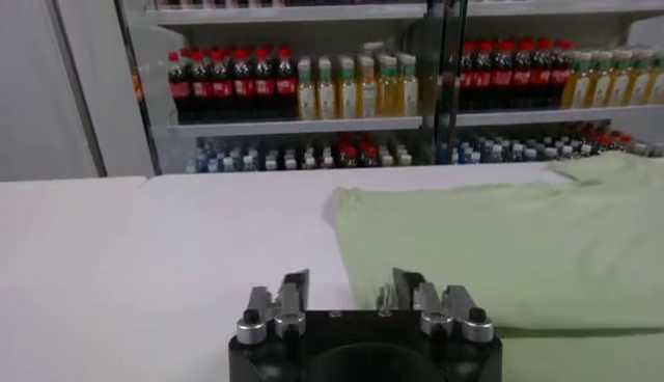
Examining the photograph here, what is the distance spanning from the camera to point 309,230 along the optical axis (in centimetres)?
37.9

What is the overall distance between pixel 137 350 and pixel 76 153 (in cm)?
207.1

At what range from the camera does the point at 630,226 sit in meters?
0.367

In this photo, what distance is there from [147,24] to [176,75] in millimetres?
169

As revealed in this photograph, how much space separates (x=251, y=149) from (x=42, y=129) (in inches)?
50.74

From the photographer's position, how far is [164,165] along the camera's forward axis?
3.915 feet

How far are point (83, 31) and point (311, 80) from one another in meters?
1.234

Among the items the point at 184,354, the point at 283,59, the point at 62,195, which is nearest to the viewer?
the point at 184,354

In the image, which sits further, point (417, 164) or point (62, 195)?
point (417, 164)

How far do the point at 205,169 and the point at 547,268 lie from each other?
119.0 cm

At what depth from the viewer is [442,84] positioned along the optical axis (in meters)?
1.094

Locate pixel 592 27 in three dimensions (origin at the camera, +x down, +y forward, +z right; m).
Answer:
(-0.720, 1.447, 1.112)

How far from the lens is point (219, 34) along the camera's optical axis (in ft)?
4.436

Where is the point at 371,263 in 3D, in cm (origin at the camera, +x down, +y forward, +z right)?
(6.3, 32.4, 3.8)

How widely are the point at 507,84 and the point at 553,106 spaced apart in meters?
0.212

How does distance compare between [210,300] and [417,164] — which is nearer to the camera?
[210,300]

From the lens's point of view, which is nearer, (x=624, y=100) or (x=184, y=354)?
(x=184, y=354)

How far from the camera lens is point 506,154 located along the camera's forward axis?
131.6cm

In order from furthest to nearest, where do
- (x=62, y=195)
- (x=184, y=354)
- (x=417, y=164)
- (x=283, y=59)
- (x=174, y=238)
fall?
(x=417, y=164) > (x=283, y=59) > (x=62, y=195) > (x=174, y=238) > (x=184, y=354)

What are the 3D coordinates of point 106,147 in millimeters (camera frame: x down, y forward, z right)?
(-263, 1839, -1224)

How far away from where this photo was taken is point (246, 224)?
1.295 ft

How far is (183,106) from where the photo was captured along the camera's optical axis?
46.61 inches

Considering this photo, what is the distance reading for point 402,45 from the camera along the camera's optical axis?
4.500 ft
